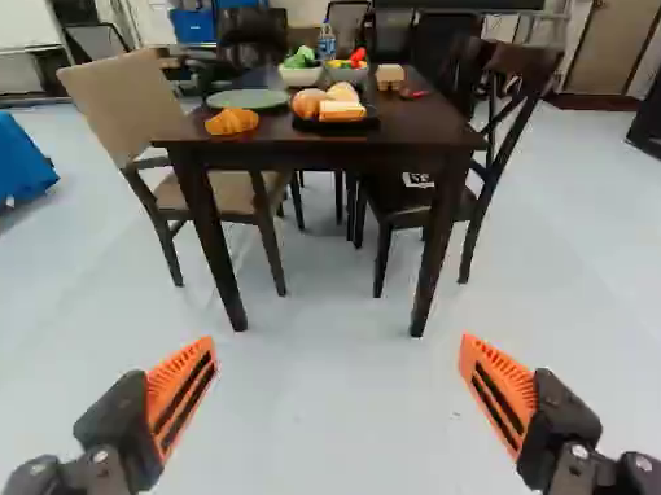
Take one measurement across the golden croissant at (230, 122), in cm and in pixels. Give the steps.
Real span ≈ 12.6 cm
Opposite edges: (205, 122), (258, 122)
Span in the image = 258 − 205 = 53 px
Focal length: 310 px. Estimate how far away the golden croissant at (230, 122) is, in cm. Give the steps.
Depth = focal length × real span ÷ span in the image = 310 × 12.6 ÷ 53 = 73.7 cm
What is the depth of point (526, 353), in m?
1.116
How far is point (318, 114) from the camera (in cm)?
84.6
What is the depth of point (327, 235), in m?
1.684
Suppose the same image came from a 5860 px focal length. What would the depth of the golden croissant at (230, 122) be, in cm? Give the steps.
Depth = focal length × real span ÷ span in the image = 5860 × 12.6 ÷ 53 = 1393.1 cm
